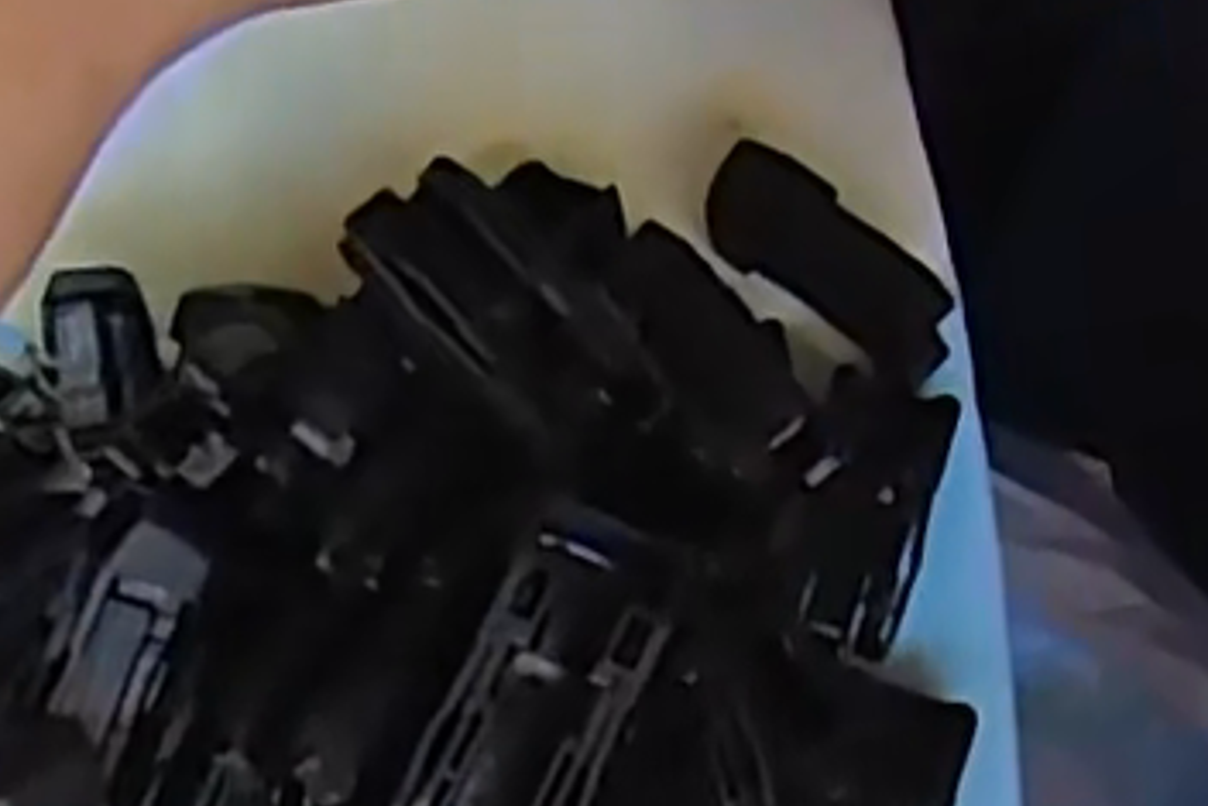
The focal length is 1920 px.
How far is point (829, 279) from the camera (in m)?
0.30
